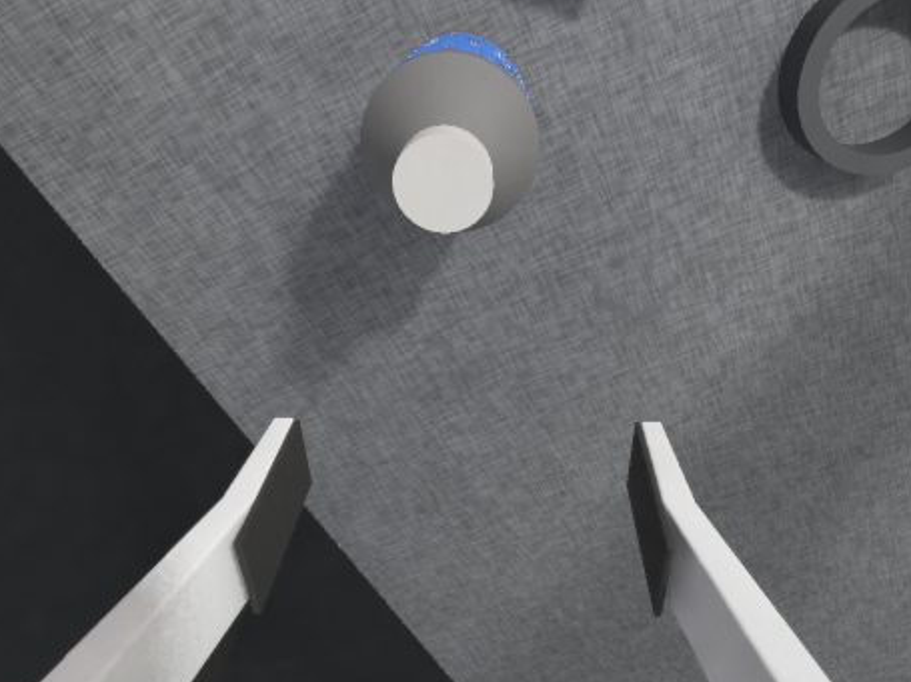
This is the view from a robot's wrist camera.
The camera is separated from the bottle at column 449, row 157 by 18 centimeters.
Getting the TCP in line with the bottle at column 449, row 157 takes 1 centimeter to the left and 5 centimeters up.
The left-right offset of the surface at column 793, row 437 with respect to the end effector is 20 centimeters to the right.
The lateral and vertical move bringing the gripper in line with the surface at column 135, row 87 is 18 centimeters to the left and 5 centimeters up.
